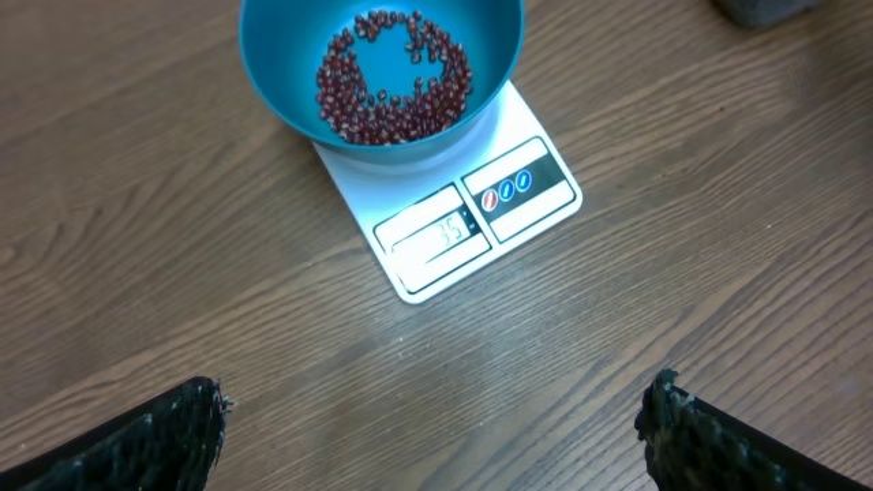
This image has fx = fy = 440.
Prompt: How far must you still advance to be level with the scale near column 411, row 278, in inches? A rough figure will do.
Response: ~8 inches

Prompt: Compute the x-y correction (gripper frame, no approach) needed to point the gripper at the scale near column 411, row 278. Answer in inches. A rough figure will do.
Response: left by 1 inch and down by 3 inches

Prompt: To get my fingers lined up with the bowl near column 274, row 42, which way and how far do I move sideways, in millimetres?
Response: left by 105 millimetres

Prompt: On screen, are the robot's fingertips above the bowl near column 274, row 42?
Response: no

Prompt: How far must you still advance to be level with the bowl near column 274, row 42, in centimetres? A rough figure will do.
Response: ~24 centimetres

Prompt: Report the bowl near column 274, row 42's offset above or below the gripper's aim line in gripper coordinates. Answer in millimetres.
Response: up by 65 millimetres

